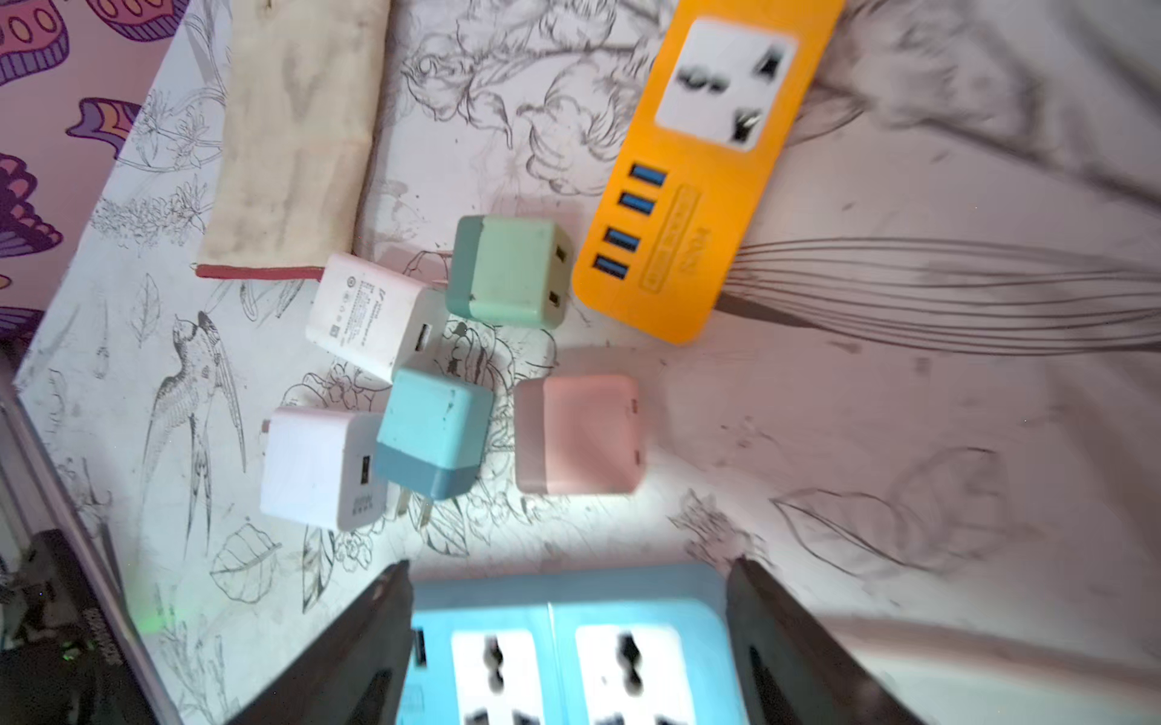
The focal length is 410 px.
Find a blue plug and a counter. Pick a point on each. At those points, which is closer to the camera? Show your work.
Blue plug: at (432, 433), depth: about 17.0 cm
Counter: at (880, 440), depth: about 13.8 cm
Depths: 13.8 < 17.0
Answer: counter
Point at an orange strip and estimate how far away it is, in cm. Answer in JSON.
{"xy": [702, 170], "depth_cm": 13.3}
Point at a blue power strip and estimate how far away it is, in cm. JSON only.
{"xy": [566, 652], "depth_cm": 13.7}
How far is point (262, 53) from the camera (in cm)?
25.2
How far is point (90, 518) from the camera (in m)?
0.290
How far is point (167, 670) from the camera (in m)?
0.246
